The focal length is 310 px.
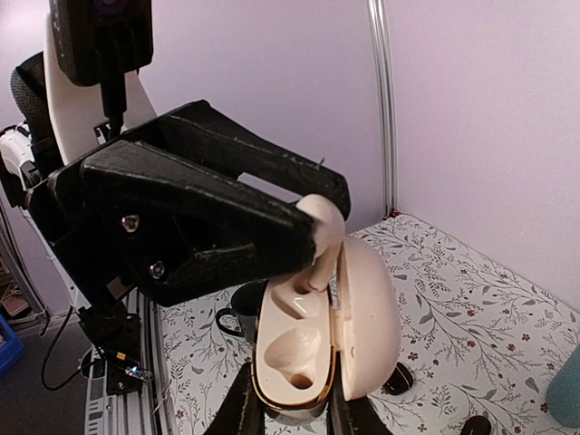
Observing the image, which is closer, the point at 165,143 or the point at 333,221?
the point at 333,221

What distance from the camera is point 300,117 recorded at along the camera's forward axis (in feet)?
2.34

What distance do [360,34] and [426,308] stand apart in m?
0.67

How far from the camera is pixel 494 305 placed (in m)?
0.48

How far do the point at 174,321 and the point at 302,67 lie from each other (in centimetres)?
63.2

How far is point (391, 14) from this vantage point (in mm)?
646

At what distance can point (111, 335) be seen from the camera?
0.45 metres

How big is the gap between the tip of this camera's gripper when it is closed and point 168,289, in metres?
0.06

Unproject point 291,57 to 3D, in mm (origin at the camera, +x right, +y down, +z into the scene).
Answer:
(0, -365, 649)

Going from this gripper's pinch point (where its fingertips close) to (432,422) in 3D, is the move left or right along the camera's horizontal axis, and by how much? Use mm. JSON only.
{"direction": "right", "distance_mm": 190}

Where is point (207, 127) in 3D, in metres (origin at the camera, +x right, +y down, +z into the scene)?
(-0.030, -0.032, 0.105)

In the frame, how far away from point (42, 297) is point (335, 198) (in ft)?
2.76

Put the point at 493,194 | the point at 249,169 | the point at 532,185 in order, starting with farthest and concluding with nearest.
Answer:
the point at 493,194 → the point at 532,185 → the point at 249,169

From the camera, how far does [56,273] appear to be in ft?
1.94

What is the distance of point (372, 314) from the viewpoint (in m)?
0.07

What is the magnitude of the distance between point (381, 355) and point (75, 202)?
10.6 cm

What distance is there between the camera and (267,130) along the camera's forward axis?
0.69 m

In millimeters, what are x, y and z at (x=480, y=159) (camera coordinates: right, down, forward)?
(406, -119, 569)

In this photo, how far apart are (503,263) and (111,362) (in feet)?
2.73

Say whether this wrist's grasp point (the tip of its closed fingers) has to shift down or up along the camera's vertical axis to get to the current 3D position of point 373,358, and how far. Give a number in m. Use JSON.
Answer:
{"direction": "up", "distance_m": 0.019}

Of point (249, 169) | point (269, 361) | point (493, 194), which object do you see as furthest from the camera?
point (493, 194)

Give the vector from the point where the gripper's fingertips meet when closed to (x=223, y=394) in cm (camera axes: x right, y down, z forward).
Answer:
(-10.7, 22.7, 32.6)

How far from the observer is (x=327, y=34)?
2.160 ft

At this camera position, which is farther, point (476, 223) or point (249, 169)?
point (476, 223)

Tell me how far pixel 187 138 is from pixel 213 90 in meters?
0.57

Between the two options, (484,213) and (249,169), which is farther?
(484,213)

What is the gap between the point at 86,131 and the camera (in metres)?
0.11
